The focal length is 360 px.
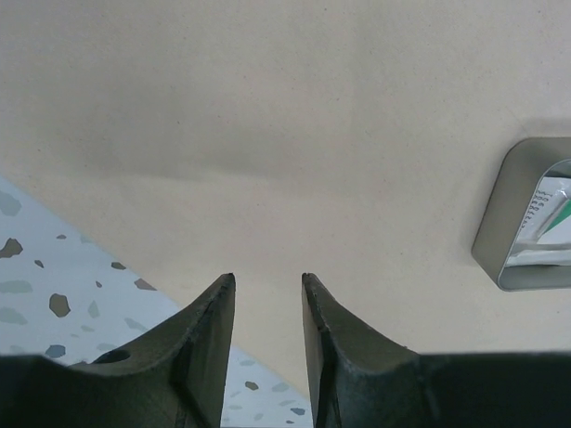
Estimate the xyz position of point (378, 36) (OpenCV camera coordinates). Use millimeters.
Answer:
(42, -81, 165)

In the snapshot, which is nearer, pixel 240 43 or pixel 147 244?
pixel 240 43

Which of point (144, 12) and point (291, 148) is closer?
point (144, 12)

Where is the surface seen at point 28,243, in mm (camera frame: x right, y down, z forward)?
(-146, 17, 204)

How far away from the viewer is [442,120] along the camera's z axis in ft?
0.613

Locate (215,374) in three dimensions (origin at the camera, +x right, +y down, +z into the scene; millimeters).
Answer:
(-20, 46, 102)

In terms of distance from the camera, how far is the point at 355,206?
209 millimetres

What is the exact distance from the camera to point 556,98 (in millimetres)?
186

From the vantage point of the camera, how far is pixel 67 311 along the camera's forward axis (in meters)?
0.232

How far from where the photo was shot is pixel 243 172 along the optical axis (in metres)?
0.192

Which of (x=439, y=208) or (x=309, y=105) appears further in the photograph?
(x=439, y=208)

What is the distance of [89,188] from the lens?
0.622ft

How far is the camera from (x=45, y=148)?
0.177 m

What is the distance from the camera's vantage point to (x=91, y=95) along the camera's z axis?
167mm

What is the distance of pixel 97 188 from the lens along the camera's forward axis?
0.190 meters

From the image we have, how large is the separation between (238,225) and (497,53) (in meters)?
0.158

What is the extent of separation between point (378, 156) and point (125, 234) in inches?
5.78

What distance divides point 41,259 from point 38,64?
111 millimetres

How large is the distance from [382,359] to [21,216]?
208 millimetres

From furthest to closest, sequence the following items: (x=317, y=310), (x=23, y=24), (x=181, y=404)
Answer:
(x=23, y=24), (x=317, y=310), (x=181, y=404)

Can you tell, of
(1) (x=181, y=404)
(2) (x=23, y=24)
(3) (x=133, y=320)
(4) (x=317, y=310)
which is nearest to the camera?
(1) (x=181, y=404)

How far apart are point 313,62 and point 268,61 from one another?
0.068 ft

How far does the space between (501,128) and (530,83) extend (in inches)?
0.97
